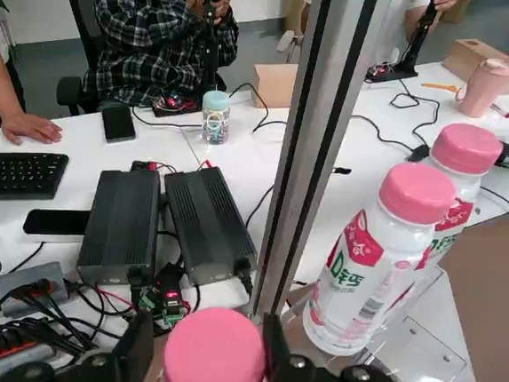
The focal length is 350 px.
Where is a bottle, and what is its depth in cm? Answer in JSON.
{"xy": [385, 242], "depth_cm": 22.0}
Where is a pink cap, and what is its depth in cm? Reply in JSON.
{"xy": [417, 193], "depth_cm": 19.9}
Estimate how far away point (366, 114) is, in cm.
105.2
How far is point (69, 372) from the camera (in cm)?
10.3
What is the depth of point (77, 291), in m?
0.58
